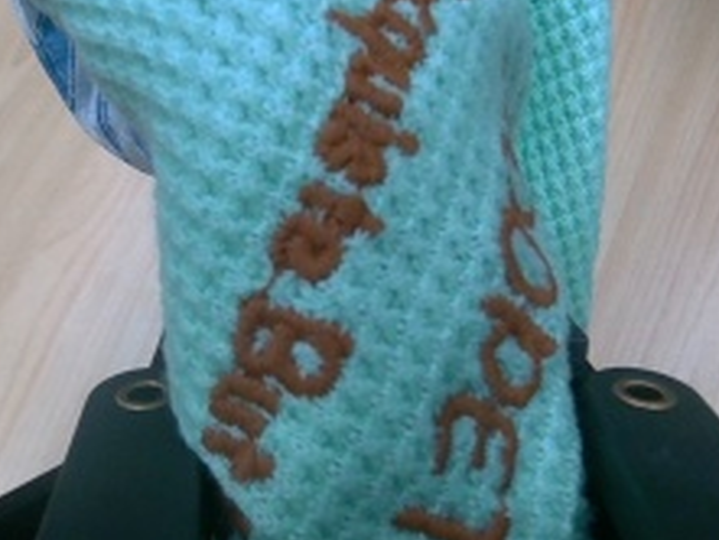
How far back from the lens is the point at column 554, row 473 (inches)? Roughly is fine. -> 3 in
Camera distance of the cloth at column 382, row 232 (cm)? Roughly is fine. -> 6 cm
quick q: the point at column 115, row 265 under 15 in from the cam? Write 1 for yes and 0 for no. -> 1
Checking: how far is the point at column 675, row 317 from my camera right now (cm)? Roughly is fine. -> 25 cm
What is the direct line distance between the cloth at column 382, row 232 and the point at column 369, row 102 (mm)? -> 12 mm
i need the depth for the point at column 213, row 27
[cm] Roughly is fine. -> 6 cm
